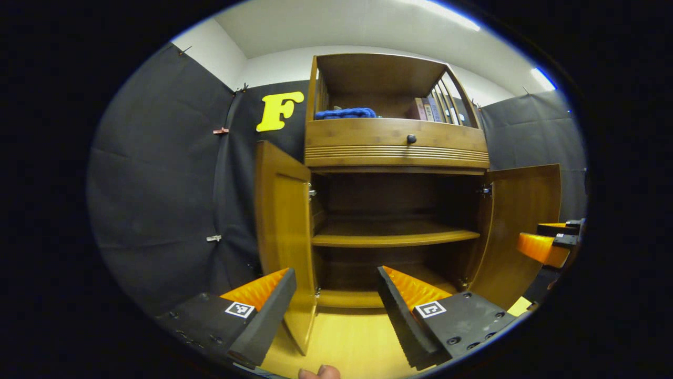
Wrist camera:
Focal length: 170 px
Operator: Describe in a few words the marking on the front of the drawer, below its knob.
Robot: Horizontal parallel grooves
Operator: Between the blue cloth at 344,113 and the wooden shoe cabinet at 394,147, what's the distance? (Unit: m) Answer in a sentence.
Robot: Measured point to point, the blue cloth at 344,113 and the wooden shoe cabinet at 394,147 are 0.204 m apart.
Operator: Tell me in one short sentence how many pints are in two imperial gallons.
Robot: There are 16 pints in two imperial gallons.
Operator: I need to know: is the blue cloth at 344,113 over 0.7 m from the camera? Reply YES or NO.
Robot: NO.
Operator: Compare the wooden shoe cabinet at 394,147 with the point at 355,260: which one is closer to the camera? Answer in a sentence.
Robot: Looking at the wooden shoe cabinet at 394,147 and the point at 355,260, the camera sits closer to the wooden shoe cabinet at 394,147.
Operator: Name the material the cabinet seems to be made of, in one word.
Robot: Wood
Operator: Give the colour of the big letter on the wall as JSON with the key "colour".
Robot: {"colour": "yellow"}
